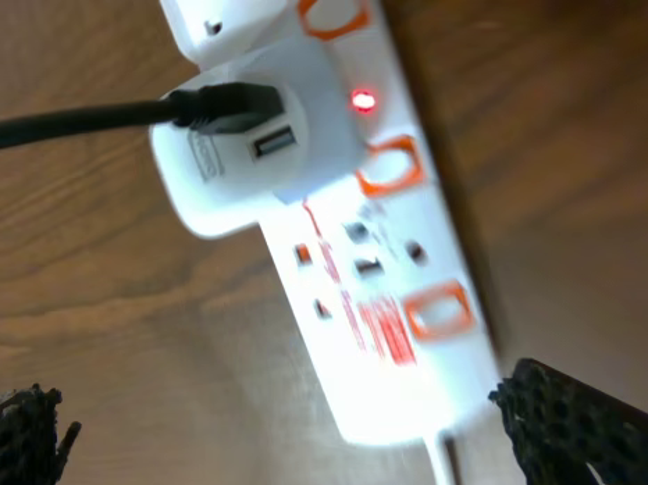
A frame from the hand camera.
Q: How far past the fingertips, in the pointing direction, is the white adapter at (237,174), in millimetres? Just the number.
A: 63
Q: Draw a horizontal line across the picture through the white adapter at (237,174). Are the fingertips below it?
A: yes
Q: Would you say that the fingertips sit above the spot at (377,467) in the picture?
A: yes
